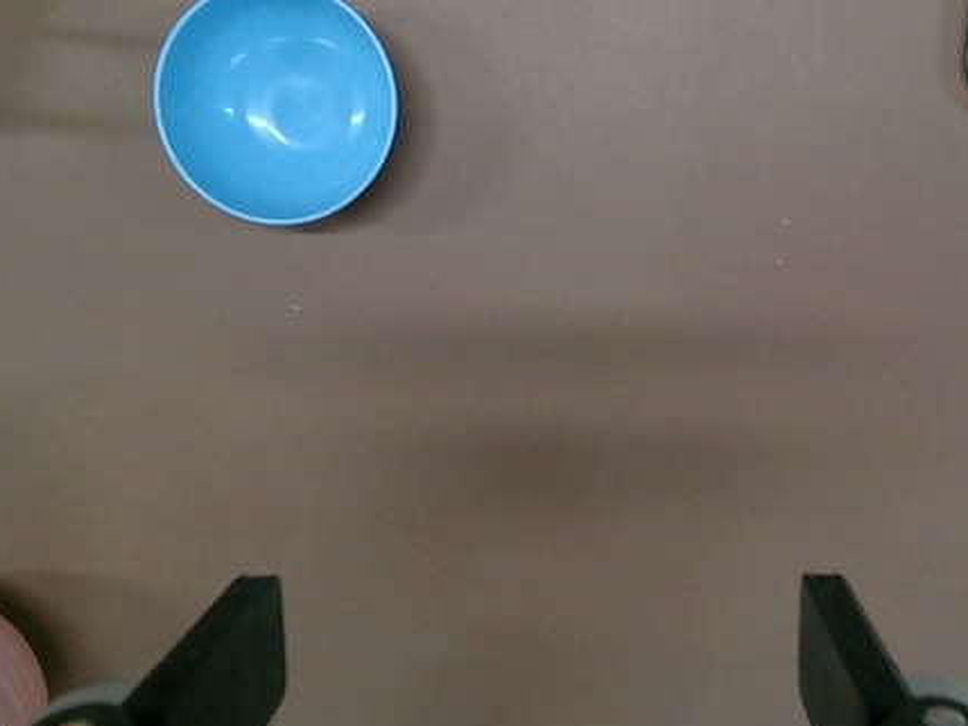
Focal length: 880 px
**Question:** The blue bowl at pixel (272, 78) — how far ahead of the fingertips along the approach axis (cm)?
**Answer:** 37.4 centimeters

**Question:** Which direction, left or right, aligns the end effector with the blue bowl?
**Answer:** left

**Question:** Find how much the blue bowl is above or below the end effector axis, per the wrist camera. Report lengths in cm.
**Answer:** up: 14.1 centimeters

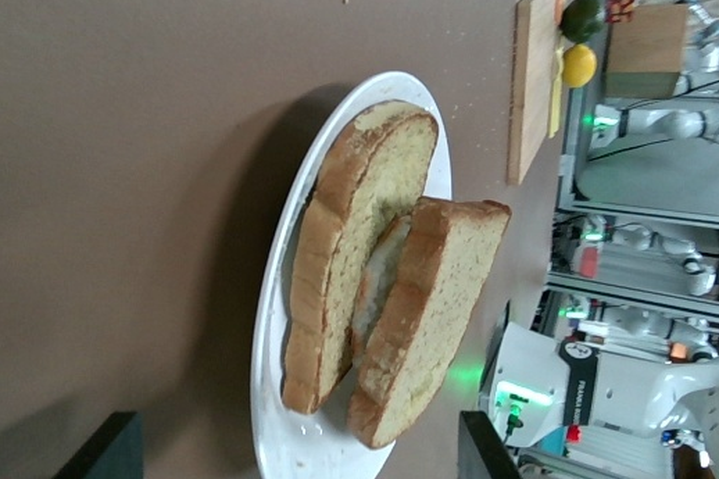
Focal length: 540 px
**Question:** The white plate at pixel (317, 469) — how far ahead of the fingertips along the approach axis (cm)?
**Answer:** 9.4 centimeters

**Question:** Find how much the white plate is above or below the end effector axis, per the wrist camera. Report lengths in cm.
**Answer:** down: 7.0 centimeters

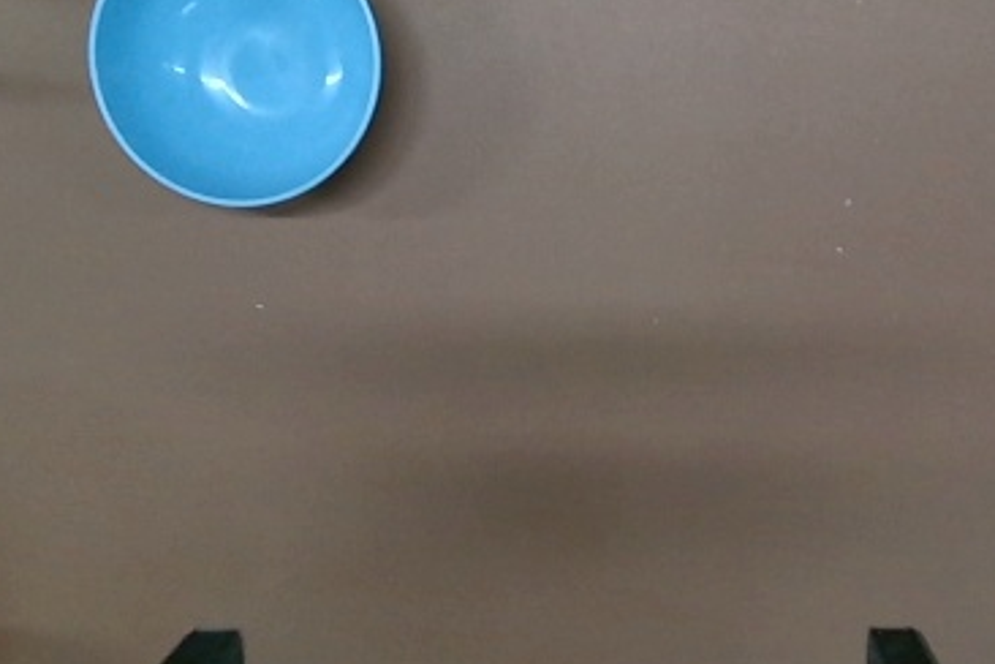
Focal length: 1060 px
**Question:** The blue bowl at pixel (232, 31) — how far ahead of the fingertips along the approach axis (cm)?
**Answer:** 37.5 centimeters

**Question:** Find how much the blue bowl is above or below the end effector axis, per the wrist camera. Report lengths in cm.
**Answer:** up: 14.1 centimeters

